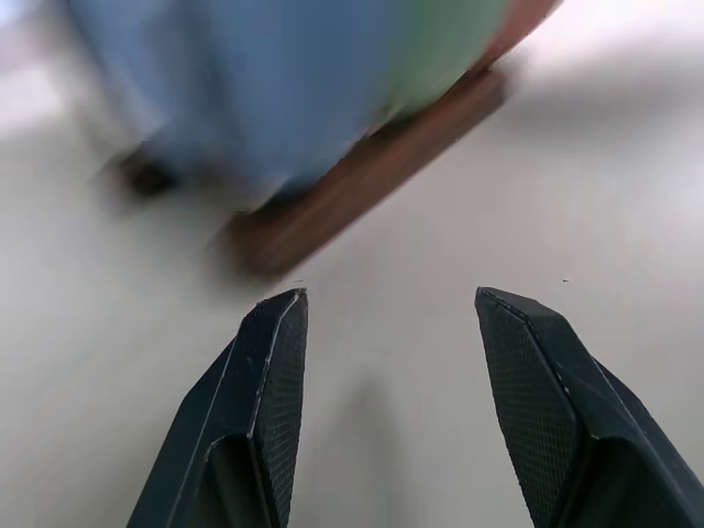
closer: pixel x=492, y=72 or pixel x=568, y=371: Pixel x=568, y=371.
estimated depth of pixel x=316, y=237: 0.180 m.
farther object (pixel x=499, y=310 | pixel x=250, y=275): Pixel x=250, y=275.
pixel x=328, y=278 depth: 0.169 m.
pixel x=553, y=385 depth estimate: 0.065 m.
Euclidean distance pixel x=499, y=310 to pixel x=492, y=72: 0.195 m.
